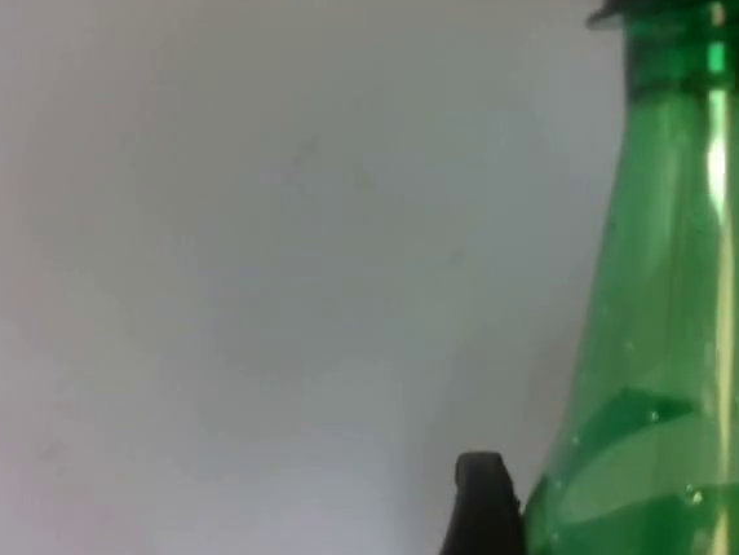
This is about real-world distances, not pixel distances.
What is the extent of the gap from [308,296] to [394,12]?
0.059 meters

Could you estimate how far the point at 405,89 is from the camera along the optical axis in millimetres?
160

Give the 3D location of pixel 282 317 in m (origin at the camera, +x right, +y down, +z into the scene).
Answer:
(-0.018, 0.008, 0.164)

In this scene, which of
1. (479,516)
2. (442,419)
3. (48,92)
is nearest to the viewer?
(479,516)

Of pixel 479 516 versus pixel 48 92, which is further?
pixel 48 92

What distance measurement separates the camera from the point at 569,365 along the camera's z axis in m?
0.174

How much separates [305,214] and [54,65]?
5.4 centimetres

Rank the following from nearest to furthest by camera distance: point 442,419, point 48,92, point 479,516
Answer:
point 479,516 → point 48,92 → point 442,419

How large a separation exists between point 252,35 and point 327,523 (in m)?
0.101

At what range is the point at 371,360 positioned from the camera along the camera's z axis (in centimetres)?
16.8

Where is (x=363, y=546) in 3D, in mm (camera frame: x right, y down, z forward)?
(-1, 59, 172)

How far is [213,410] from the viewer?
16.4cm

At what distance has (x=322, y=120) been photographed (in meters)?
0.159

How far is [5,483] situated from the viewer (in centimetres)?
15.9

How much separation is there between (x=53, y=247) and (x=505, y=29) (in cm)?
9.9

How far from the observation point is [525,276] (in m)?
0.170

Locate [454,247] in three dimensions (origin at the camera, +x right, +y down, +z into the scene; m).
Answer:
(0.018, -0.006, 0.167)

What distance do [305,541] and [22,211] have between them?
3.47 inches

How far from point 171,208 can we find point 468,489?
0.087 metres

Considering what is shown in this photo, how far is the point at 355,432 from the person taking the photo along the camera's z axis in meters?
0.169

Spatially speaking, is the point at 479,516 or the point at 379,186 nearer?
the point at 479,516

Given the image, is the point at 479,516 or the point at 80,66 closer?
the point at 479,516

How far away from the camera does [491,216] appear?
6.58 inches
